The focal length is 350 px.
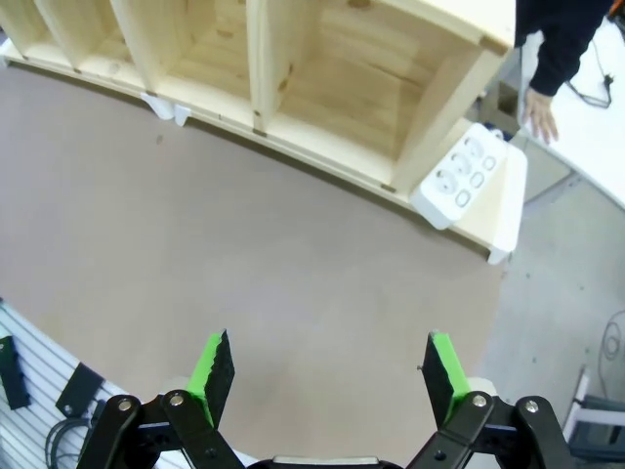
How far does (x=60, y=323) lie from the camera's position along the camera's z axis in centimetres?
42.0

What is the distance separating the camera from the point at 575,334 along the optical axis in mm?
1437

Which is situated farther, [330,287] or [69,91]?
[69,91]

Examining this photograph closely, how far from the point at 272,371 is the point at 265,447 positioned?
10.6cm

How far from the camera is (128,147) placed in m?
0.51

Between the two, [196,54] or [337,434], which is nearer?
[337,434]

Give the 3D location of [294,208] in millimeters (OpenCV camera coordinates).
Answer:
(-27, -49, 510)

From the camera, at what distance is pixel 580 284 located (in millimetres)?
1514

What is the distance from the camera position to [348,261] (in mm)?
497

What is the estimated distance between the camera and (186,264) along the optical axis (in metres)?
0.47

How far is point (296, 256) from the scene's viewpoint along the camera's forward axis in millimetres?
490

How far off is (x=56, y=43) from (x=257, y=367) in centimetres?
69.8

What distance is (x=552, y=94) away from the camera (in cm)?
61.9

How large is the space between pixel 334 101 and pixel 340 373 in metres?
0.38

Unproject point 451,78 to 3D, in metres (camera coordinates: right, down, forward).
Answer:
(0.135, -0.160, 0.304)

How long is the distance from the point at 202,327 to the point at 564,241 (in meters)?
1.87

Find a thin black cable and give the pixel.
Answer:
(583, 97)

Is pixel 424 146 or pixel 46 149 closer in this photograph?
pixel 424 146
